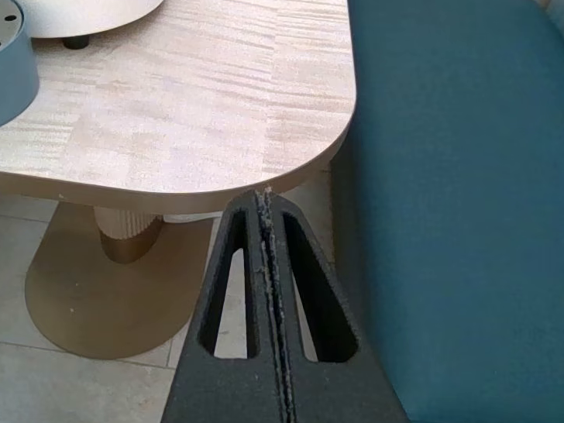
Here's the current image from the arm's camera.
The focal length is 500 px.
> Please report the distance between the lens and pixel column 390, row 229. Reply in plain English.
Along the camera's viewing axis, pixel column 390, row 229 is 0.762 metres out.
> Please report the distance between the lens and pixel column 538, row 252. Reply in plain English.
Along the camera's viewing axis, pixel column 538, row 252 is 0.770 metres out.
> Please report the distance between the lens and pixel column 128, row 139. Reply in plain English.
Along the camera's viewing axis, pixel column 128, row 139 is 0.337 metres out.
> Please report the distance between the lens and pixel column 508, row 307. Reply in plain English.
Along the camera's viewing axis, pixel column 508, row 307 is 0.692 metres out.
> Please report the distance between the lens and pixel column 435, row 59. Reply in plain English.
Along the camera's viewing axis, pixel column 435, row 59 is 1.101 metres out.
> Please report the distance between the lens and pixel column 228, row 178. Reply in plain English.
Along the camera's viewing axis, pixel column 228, row 178 is 0.326 metres out.
